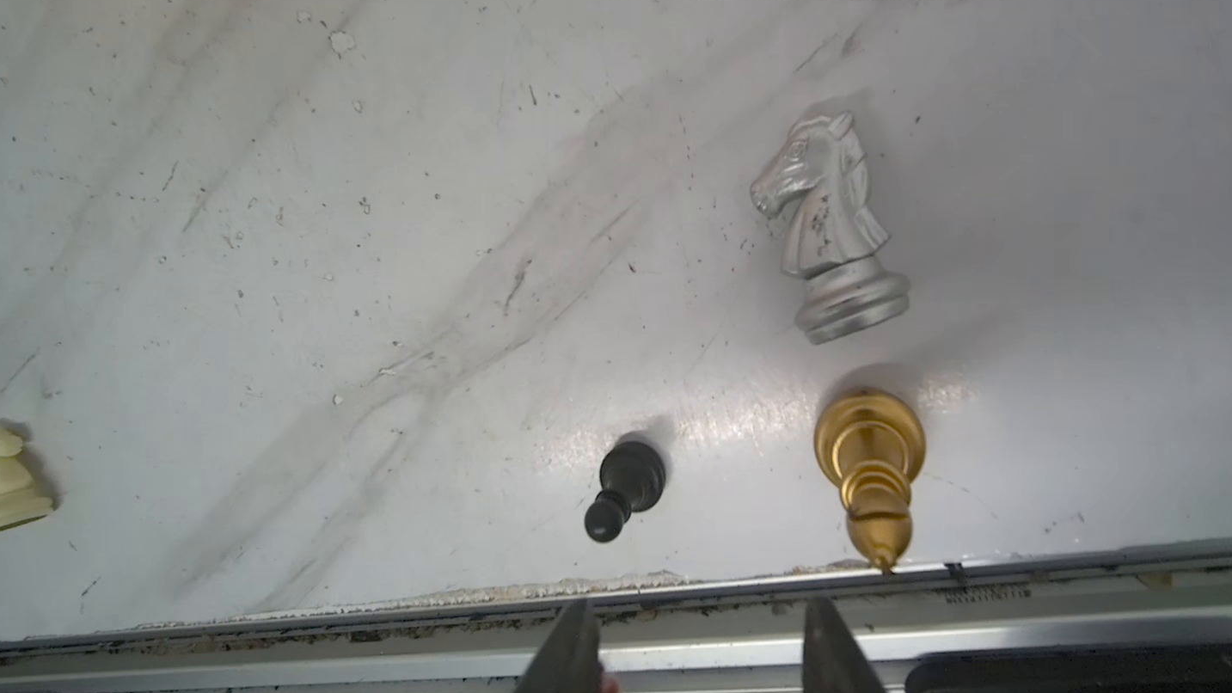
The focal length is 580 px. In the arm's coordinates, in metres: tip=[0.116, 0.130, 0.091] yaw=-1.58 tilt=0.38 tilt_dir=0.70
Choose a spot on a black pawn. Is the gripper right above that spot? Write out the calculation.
Black pawn: at (626, 487)
Going straight down, the gripper lands at: (773, 427)
Gap right in the image ≈ -0.042 m
Gap up in the image ≈ -0.017 m
Image right, in the arm's axes = (cos(yaw), sin(yaw)) = (cos(-1.58), sin(-1.58)) = (-0.009, -1.000)
Image up, in the arm's axes = (-sin(yaw), cos(yaw)) = (1.000, -0.009)
Move = gap right × image right + gap up × image up = -0.042 × (-0.009, -1.000) + (-0.017) × (1.000, -0.009) = (-0.017, 0.042) m
New position = tip + move = (0.116, 0.130) + (-0.017, 0.042) = (0.099, 0.172) m
Length of the move = √((-0.017)² + 0.042²) = 0.045 m
Lined up (within 0.02 m)? 0.045 ≥ 0.02, so no
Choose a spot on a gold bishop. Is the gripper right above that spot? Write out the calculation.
Gold bishop: at (871, 474)
Going straight down, the gripper lands at: (773, 427)
Gap right in the image ≈ 0.027 m
Gap up in the image ≈ 0.004 m
Image right, in the arm's axes = (cos(yaw), sin(yaw)) = (cos(-1.58), sin(-1.58)) = (-0.009, -1.000)
Image up, in the arm's axes = (-sin(yaw), cos(yaw)) = (1.000, -0.009)
Move = gap right × image right + gap up × image up = 0.027 × (-0.009, -1.000) + 0.004 × (1.000, -0.009) = (0.004, -0.027) m
New position = tip + move = (0.116, 0.130) + (0.004, -0.027) = (0.120, 0.103) m
Length of the move = √(0.004² + (-0.027)²) = 0.027 m
Lined up (within 0.02 m)? 0.027 ≥ 0.02, so no
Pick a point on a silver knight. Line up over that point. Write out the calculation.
Silver knight: at (832, 229)
Going straight down, the gripper lands at: (773, 427)
Gap right in the image ≈ 0.015 m
Gap up in the image ≈ 0.055 m
Image right, in the arm's axes = (cos(yaw), sin(yaw)) = (cos(-1.58), sin(-1.58)) = (-0.009, -1.000)
Image up, in the arm's axes = (-sin(yaw), cos(yaw)) = (1.000, -0.009)
Move = gap right × image right + gap up × image up = 0.015 × (-0.009, -1.000) + 0.055 × (1.000, -0.009) = (0.055, -0.015) m
New position = tip + move = (0.116, 0.130) + (0.055, -0.015) = (0.171, 0.115) m
Length of the move = √(0.055² + (-0.015)²) = 0.057 m
Lined up already (within 0.02 m)? 0.057 ≥ 0.02, so no
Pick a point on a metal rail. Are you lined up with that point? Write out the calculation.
Metal rail: at (254, 665)
Going straight down, the gripper lands at: (773, 427)
Gap right in the image ≈ -0.223 m
Gap up in the image ≈ -0.128 m
Image right, in the arm's axes = (cos(yaw), sin(yaw)) = (cos(-1.58), sin(-1.58)) = (-0.009, -1.000)
Image up, in the arm's axes = (-sin(yaw), cos(yaw)) = (1.000, -0.009)
Move = gap right × image right + gap up × image up = -0.223 × (-0.009, -1.000) + (-0.128) × (1.000, -0.009) = (-0.126, 0.224) m
New position = tip + move = (0.116, 0.130) + (-0.126, 0.224) = (-0.010, 0.354) m
Length of the move = √((-0.126)² + 0.224²) = 0.257 m
Lined up (within 0.02 m)? 0.257 ≥ 0.02, so no
